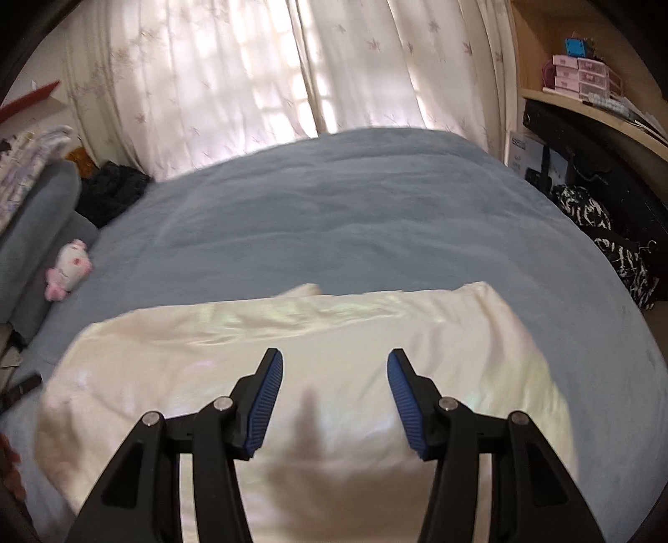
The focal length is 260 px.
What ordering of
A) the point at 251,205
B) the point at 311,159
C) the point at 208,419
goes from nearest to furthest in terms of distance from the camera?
1. the point at 208,419
2. the point at 251,205
3. the point at 311,159

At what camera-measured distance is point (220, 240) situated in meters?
0.437

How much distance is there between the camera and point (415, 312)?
20.6cm

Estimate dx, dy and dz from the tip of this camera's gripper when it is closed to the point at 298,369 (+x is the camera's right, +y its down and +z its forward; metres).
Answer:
(-0.028, 0.024, 0.055)

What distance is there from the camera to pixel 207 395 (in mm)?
178

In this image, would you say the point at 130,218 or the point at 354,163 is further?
the point at 130,218

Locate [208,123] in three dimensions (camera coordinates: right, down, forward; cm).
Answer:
(-55.6, -72.3, 86.6)

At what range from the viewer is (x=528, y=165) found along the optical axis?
0.708 meters

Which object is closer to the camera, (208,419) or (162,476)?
(162,476)

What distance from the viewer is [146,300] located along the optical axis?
368 millimetres

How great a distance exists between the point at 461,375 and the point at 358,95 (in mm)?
1070

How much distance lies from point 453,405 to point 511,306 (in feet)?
0.731

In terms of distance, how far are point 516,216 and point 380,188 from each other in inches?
10.14

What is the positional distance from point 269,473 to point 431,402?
0.126 metres

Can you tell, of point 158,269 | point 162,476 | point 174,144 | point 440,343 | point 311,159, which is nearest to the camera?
point 162,476

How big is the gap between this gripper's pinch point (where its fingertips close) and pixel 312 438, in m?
0.066

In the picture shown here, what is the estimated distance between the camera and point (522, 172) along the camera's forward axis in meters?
0.759

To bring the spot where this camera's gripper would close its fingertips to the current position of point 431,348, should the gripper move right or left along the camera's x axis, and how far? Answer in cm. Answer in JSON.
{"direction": "right", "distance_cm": 7.1}

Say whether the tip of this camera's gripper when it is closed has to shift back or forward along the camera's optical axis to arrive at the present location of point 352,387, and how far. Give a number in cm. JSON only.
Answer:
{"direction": "forward", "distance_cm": 3.7}

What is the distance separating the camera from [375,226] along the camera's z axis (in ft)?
1.248

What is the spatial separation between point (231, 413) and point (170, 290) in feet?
1.266

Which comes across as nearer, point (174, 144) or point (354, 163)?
point (354, 163)

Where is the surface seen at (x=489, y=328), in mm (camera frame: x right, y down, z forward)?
(123, 33, 176)

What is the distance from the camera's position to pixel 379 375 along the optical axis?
16.9cm

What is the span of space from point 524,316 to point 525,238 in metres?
0.162

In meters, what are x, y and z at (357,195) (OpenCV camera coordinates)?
(0.041, -0.169, 0.454)

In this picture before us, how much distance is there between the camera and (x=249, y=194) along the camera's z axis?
551 mm
